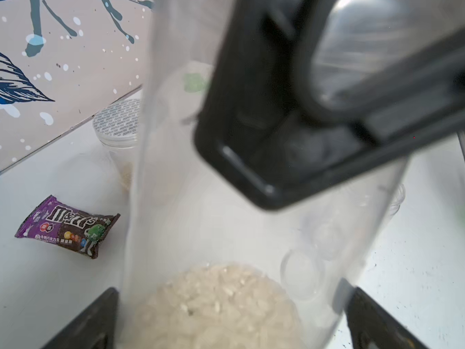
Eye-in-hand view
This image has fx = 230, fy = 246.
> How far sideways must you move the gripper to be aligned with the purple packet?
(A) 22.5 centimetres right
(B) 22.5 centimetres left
B
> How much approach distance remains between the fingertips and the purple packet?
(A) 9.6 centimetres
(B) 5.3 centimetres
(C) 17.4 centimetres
C
